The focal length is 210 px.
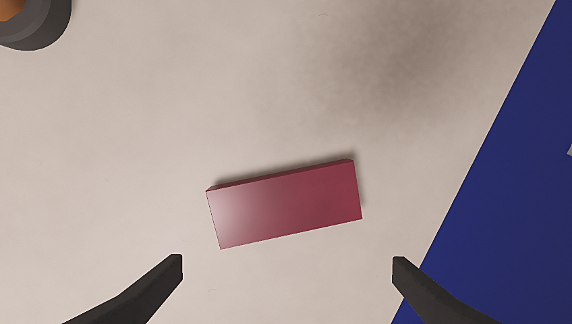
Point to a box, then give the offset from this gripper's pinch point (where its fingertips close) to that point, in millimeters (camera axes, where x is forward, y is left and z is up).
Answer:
(284,203), offset (116, 1, 4)

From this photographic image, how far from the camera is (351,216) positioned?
0.206 m

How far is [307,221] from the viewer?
204mm

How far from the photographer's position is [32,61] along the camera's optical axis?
190 millimetres

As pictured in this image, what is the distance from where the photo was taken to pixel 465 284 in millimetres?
1089

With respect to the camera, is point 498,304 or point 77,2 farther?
point 498,304

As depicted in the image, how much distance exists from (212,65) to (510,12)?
30.5 cm

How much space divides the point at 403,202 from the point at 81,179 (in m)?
0.337

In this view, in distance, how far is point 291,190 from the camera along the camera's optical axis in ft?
0.654

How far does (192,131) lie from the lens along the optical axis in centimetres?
20.6

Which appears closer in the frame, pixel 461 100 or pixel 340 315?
pixel 461 100

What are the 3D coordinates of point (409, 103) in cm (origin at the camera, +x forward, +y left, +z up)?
(21.5, -13.0, 6.1)

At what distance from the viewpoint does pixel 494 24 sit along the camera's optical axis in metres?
0.210

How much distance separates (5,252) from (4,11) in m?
0.227

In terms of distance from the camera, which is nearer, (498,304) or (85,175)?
(85,175)

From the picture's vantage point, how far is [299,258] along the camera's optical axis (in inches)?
9.09

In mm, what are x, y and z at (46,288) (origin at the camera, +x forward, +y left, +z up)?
(218, 255, -134)

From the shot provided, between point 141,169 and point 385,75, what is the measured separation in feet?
0.870
